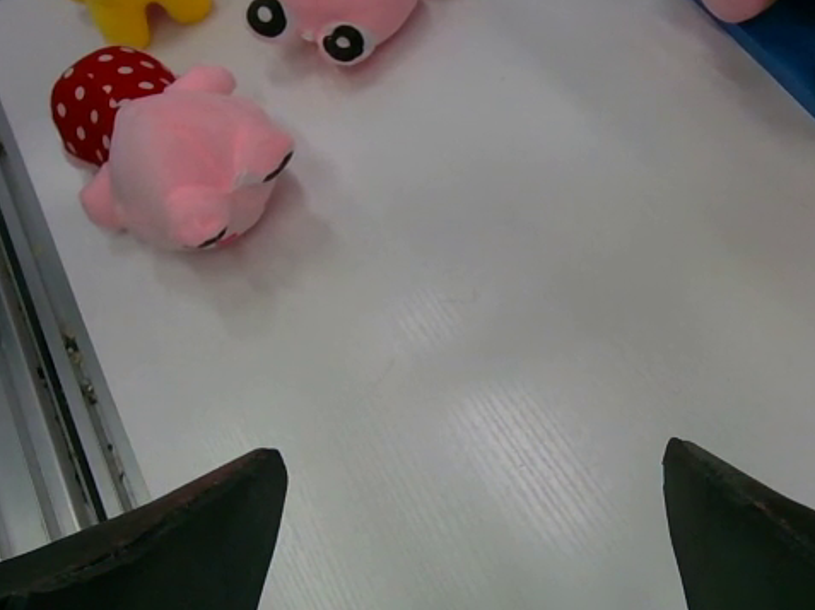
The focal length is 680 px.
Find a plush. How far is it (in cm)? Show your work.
Location: (345, 4)
Edges: (248, 11), (412, 11)
Size in pixels = 412 - 248 = 164 px
Real size ~ 11.7 cm
Depth = focal length * real size / size in pixels = 680 * 11.7 / 164 = 48.5 cm
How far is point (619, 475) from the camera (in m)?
0.360
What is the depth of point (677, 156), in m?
0.441
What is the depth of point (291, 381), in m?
0.409
